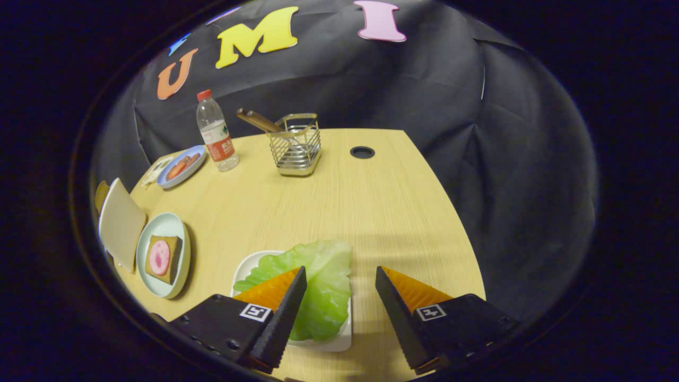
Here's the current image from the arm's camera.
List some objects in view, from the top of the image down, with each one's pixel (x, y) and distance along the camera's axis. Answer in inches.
plastic water bottle: [210, 120], 9.4 in
wooden handled utensil: [263, 121], 8.2 in

